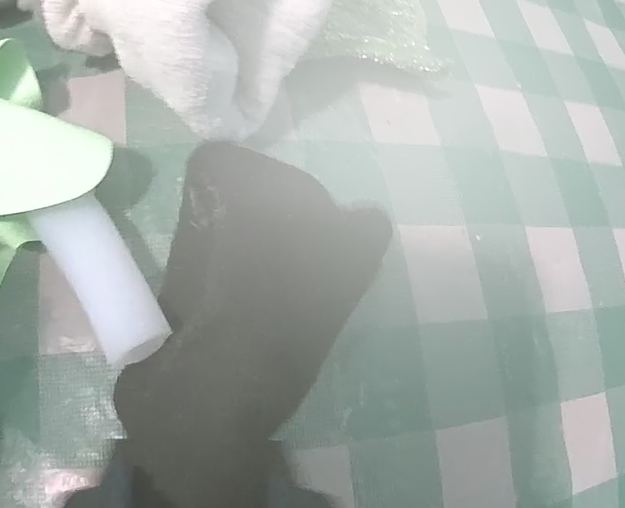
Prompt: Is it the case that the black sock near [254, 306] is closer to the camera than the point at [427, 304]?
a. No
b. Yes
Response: b. Yes

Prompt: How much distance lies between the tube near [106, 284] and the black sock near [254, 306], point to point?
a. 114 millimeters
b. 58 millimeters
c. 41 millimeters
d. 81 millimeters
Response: c. 41 millimeters

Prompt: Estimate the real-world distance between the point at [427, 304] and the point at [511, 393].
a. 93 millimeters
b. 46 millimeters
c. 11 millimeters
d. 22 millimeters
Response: b. 46 millimeters

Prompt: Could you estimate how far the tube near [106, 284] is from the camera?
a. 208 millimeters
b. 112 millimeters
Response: b. 112 millimeters

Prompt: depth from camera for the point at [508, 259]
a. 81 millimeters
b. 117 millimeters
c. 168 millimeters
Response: c. 168 millimeters

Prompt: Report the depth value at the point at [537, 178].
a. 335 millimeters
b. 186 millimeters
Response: b. 186 millimeters

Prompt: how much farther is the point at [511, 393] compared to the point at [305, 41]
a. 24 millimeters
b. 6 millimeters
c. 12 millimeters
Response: a. 24 millimeters

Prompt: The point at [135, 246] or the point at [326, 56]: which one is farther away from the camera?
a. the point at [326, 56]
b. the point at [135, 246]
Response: a. the point at [326, 56]

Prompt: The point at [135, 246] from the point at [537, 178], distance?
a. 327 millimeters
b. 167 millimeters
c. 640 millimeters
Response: b. 167 millimeters

